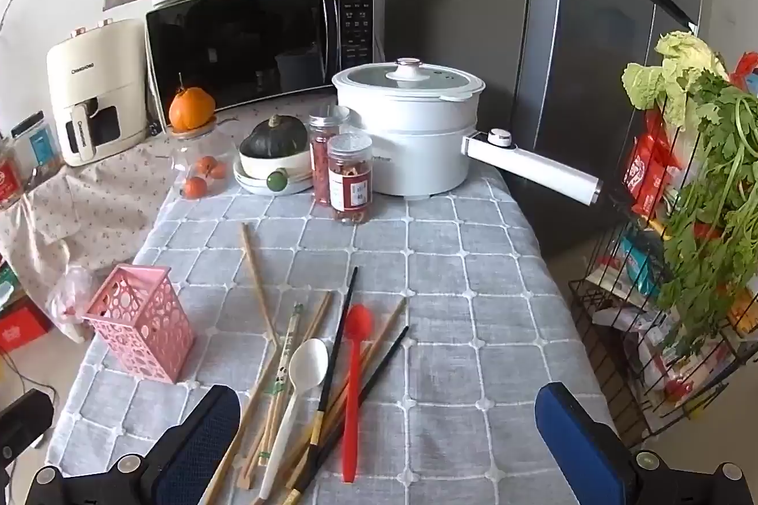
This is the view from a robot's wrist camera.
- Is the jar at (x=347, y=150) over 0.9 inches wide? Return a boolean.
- True
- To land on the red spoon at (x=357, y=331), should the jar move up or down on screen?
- Down
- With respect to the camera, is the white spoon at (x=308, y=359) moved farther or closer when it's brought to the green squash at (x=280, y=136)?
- Farther
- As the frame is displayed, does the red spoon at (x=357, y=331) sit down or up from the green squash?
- Down
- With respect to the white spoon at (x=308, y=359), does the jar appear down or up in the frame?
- Up
